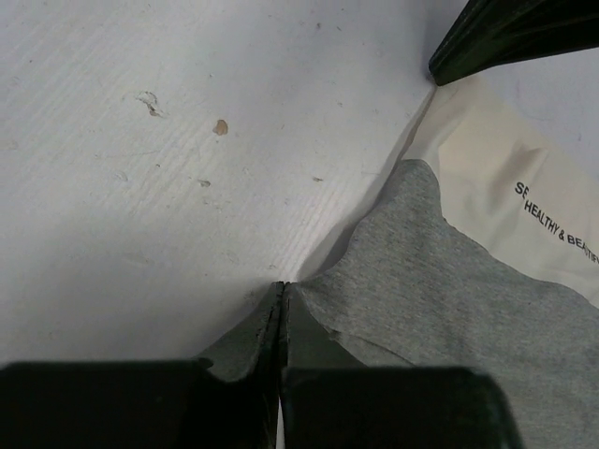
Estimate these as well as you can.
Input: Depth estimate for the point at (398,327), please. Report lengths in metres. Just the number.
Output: 0.171
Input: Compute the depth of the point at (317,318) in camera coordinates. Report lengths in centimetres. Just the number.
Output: 15.3
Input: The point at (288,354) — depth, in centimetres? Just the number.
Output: 7.9
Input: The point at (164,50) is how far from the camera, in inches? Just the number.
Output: 5.3
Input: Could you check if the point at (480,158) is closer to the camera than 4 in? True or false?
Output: False
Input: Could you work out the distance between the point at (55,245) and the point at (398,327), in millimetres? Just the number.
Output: 141
